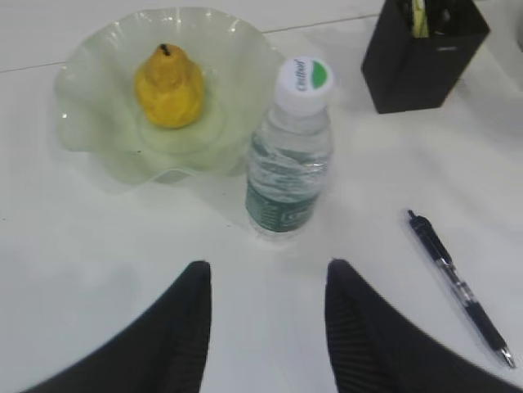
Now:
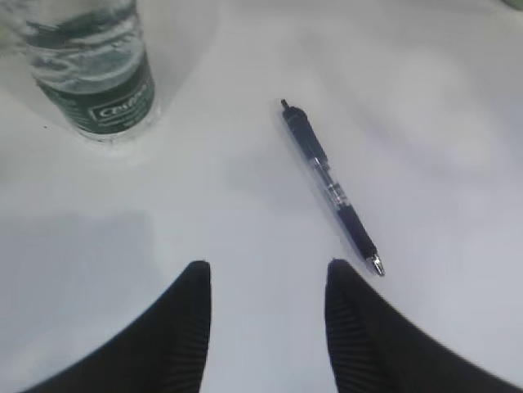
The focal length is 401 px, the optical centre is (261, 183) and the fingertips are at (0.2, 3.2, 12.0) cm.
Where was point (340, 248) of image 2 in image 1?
[470, 342]
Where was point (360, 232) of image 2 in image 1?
[489, 326]
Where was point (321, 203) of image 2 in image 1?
[450, 300]
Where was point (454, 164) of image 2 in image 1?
out of view
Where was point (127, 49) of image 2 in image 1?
[312, 181]
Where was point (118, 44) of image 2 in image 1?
[308, 177]
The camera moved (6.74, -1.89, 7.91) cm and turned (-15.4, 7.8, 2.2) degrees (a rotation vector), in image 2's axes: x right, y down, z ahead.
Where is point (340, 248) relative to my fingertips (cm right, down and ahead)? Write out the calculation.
Match in image 1: (470, 342)
Lens distortion: small
Without the rotation = (470, 342) rotated by (15.4, -7.8, -2.2) degrees = (398, 215)
Parallax in x = 398 - 340 = 58 px
Pixels from centre = 398 - 261 = 137 px
Depth = (focal length × move right - pixels from centre × move ahead) / parallax = (401 × 6.74 - 137 × 7.91) / 58 = (2702.74 - 1083.67) / 58 = 1619.07 / 58 = 27.9 cm
Right of the camera = (x - centre x) × depth / focal length = (340 - 261) × 27.9 / 401 = 5.5 cm
Down from the camera = (y - centre y) × depth / focal length = (248 - 183) × 27.9 / 401 = 4.5 cm
Offset = (right, down, depth) - fingertips = (5.5, 4.5, 27.9) - (0.2, 3.2, 12.0) = (5.3, 1.3, 15.9) cm
If I closed now, would that point be between the fingertips? no
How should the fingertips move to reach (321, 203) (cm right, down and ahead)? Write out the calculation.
Match in image 1: (450, 300)
Lens distortion: small
Without the rotation = (450, 300) rotated by (15.4, -7.8, -2.2) degrees = (383, 180)
Parallax in x = 383 - 321 = 62 px
Pixels from centre = 383 - 261 = 122 px
Depth = (focal length × move right - pixels from centre × move ahead) / parallax = (401 × 6.74 - 122 × 7.91) / 62 = (2702.74 - 965.02) / 62 = 1737.72 / 62 = 28.0 cm
Right of the camera = (x - centre x) × depth / focal length = (321 - 261) × 28.0 / 401 = 4.2 cm
Down from the camera = (y - centre y) × depth / focal length = (203 - 183) × 28.0 / 401 = 1.4 cm
Offset = (right, down, depth) - fingertips = (4.2, 1.4, 28.0) - (0.2, 3.2, 12.0) = (4.0, -1.8, 16.0) cm
If I closed now, would that point be between the fingertips? no
